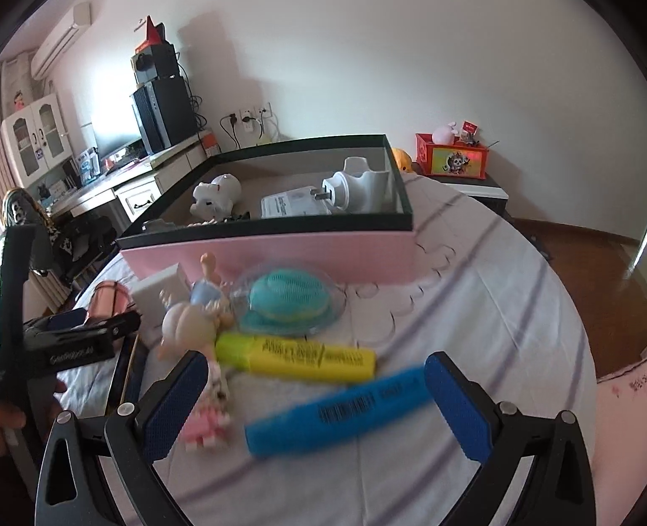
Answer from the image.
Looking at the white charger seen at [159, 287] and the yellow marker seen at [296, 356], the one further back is the white charger.
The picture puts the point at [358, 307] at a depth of 18.0 centimetres.
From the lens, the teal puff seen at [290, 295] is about 16.3 centimetres away.
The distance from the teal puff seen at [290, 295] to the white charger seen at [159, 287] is 10.4 centimetres.
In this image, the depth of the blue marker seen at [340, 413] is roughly 11.2 centimetres.
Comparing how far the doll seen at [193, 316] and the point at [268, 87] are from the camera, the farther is the point at [268, 87].
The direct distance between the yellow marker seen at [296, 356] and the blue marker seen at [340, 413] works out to 4.4 centimetres.
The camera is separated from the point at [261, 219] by 17.8 centimetres.
